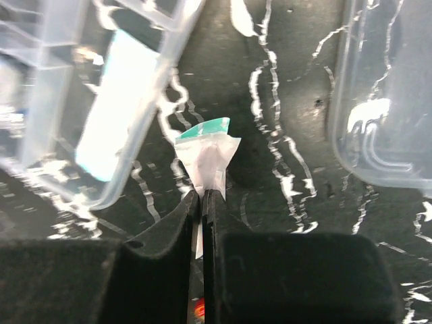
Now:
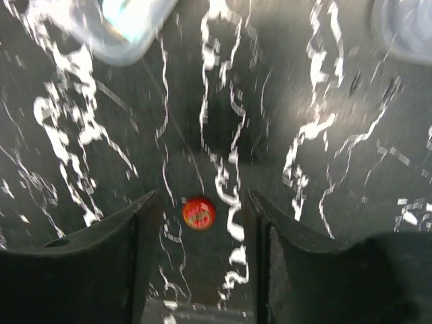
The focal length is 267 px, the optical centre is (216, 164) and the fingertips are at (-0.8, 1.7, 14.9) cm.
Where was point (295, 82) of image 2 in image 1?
[271, 199]
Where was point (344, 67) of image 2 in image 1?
[315, 184]
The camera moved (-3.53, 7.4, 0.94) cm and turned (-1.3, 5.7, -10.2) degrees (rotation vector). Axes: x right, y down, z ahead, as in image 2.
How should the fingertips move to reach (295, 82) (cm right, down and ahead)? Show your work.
In image 1: (271, 199)
Lens distortion: small
With the camera's turn undone = (271, 199) rotated by (1.3, -5.7, 10.2) degrees = (237, 199)
Shift in y = 199 - 82 = 117 px
Pixels from centre = 199 - 164 = 35 px
Depth = (focal length * move down - pixels from centre * move ahead) / shift = (267 * 7.4 - 35 * 0.94) / 117 = (1975.8 - 32.9) / 117 = 1942.9 / 117 = 16.6 cm
Right of the camera = (x - centre x) * depth / focal length = (295 - 216) * 16.6 / 267 = 4.9 cm
Down from the camera = (y - centre y) * depth / focal length = (82 - 164) * 16.6 / 267 = -5.1 cm
Offset = (right, down, depth) - fingertips = (4.9, -5.1, 16.6) - (-0.8, 1.7, 14.9) = (5.7, -6.8, 1.7) cm
Is that point where the fingertips would close? no
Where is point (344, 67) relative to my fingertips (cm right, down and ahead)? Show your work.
In image 1: (315, 184)
Lens distortion: small
With the camera's turn undone = (315, 184) rotated by (1.3, -5.7, 10.2) degrees = (281, 192)
Shift in y = 192 - 67 = 125 px
Pixels from centre = 192 - 164 = 28 px
Depth = (focal length * move down - pixels from centre * move ahead) / shift = (267 * 7.4 - 28 * 0.94) / 125 = (1975.8 - 26.32) / 125 = 1949.48 / 125 = 15.6 cm
Right of the camera ≈ 7.6 cm
Down from the camera ≈ -5.8 cm
Offset = (right, down, depth) - fingertips = (7.6, -5.8, 15.6) - (-0.8, 1.7, 14.9) = (8.4, -7.5, 0.7) cm
Is that point where the fingertips would close? no
